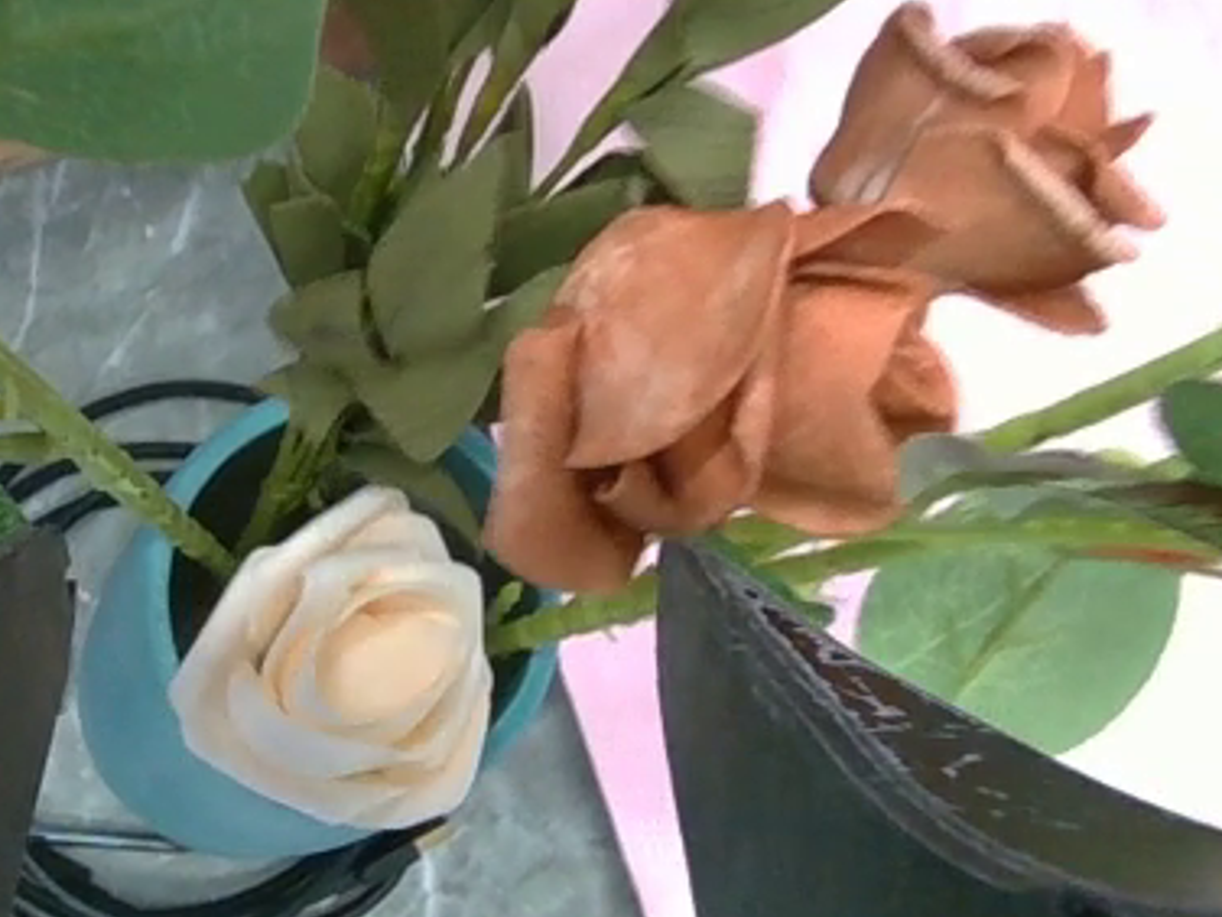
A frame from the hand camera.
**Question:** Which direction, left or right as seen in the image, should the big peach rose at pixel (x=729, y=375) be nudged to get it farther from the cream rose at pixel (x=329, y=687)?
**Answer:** right

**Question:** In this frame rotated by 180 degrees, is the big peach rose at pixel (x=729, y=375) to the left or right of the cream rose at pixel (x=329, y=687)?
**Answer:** left

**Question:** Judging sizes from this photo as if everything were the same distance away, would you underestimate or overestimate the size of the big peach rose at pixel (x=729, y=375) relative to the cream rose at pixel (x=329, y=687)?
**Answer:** overestimate

